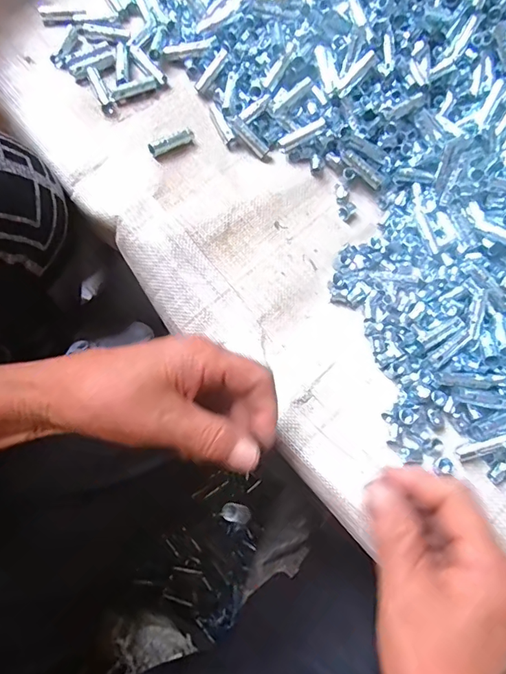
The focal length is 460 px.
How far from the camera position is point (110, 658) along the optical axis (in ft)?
1.32

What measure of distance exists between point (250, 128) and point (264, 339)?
188 mm

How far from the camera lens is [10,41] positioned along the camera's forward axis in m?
0.40

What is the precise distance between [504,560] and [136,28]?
0.48 m

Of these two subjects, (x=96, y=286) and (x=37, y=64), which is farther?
(x=96, y=286)

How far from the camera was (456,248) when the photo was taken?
364mm

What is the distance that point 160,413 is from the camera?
0.24 m

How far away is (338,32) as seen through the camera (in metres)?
0.37

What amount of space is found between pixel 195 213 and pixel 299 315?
0.11m

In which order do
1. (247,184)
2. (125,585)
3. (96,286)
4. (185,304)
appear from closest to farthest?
(185,304) < (247,184) < (125,585) < (96,286)

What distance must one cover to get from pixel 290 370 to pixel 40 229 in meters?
0.21

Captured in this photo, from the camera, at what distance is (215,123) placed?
1.296ft

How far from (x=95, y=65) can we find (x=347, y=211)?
0.25 meters

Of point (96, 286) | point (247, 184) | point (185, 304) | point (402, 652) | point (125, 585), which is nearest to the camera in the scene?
point (402, 652)

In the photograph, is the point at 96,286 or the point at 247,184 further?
the point at 96,286

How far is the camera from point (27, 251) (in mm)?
335

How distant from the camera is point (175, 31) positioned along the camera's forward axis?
41.3 cm

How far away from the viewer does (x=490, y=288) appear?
0.34 m

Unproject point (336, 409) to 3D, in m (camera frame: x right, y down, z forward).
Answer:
(0.059, 0.052, 0.327)

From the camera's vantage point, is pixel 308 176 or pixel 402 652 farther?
pixel 308 176

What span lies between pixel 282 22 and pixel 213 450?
14.39 inches

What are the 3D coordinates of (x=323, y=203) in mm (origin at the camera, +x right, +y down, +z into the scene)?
(59, -112, 385)

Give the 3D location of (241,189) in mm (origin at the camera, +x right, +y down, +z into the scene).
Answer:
(-9, -120, 377)
